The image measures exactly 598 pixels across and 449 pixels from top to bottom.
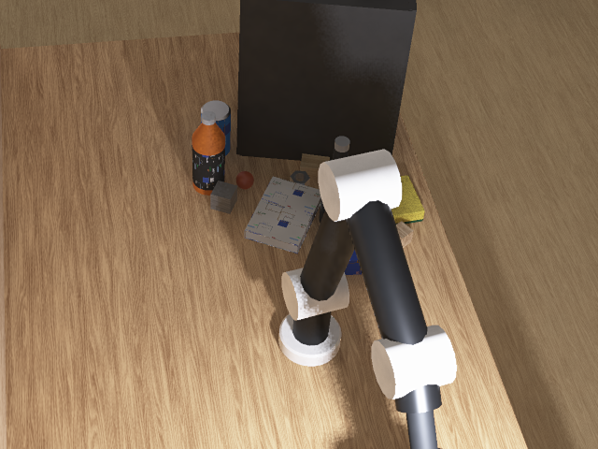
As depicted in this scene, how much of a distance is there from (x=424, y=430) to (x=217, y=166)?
88.1 centimetres

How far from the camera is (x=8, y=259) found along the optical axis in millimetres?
2205

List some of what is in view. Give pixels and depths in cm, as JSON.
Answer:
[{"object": "bottle", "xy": [207, 154], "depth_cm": 227.3}, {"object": "nut", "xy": [300, 176], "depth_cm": 240.4}]

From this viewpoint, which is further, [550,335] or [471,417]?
[550,335]

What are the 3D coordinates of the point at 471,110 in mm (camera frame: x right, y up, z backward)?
(587, 387, -3691)

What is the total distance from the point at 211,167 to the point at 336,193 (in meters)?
0.750

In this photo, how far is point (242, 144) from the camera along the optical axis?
2.426m

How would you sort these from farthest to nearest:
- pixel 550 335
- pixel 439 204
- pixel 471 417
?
pixel 439 204
pixel 550 335
pixel 471 417

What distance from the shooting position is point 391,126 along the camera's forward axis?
2.364 metres

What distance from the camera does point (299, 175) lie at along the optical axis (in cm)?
240.2

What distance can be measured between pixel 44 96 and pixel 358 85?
0.770m

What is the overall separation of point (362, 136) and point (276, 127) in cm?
19.0

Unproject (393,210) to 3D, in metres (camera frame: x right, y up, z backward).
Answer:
(0.203, 0.029, -2.319)

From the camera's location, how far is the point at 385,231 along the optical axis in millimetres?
1611

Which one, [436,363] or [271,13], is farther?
[271,13]

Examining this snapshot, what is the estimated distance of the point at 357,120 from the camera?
235.5cm

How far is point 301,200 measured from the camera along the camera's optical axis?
7.656 ft

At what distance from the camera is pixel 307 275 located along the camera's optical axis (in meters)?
1.894
